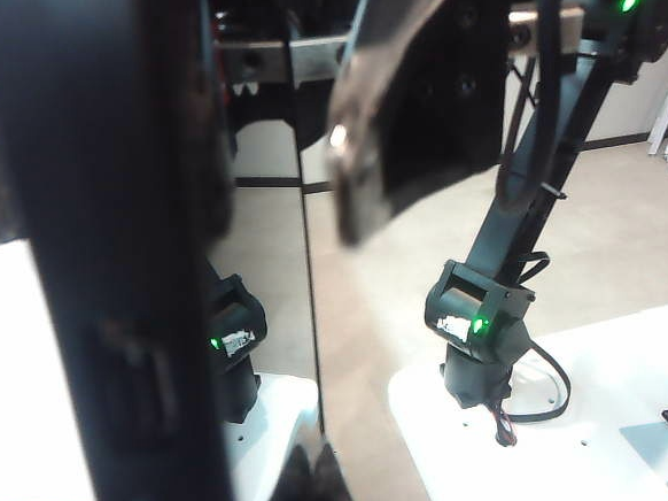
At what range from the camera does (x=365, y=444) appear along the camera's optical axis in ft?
4.394

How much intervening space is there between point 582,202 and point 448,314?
2.292m

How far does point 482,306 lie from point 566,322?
4.842 ft

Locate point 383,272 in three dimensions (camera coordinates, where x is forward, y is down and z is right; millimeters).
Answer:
(1960, 85, 189)

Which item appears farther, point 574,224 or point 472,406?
point 574,224

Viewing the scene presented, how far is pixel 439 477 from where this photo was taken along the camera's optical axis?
0.449m

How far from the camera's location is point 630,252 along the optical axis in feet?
6.836

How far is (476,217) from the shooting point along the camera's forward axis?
2.274 m

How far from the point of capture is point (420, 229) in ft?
7.273

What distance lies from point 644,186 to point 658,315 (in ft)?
7.552

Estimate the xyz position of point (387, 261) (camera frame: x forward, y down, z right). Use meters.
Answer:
(2.025, 0.043, 0.209)

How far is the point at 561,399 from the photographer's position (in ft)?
1.653

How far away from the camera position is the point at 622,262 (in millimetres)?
2021

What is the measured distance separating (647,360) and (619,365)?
3.5 cm

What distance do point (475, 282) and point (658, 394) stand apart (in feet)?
0.825

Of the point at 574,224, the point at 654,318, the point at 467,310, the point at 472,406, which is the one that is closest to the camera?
the point at 467,310

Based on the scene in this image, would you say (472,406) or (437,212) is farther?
(437,212)

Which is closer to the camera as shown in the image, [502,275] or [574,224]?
[502,275]

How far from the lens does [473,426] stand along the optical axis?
486mm

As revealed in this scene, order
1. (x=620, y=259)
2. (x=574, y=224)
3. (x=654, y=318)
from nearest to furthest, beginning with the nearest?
(x=654, y=318) < (x=620, y=259) < (x=574, y=224)

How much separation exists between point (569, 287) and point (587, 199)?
777mm

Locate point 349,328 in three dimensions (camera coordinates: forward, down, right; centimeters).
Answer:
(170.9, 25.6, 5.1)

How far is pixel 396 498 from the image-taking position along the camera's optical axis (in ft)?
3.986
